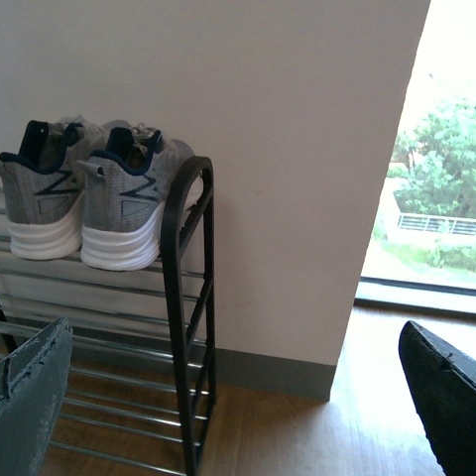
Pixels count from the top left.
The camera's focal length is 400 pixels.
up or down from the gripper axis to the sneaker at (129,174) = Down
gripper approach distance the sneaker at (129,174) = 0.280 metres
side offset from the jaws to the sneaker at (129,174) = Left 0.079 metres
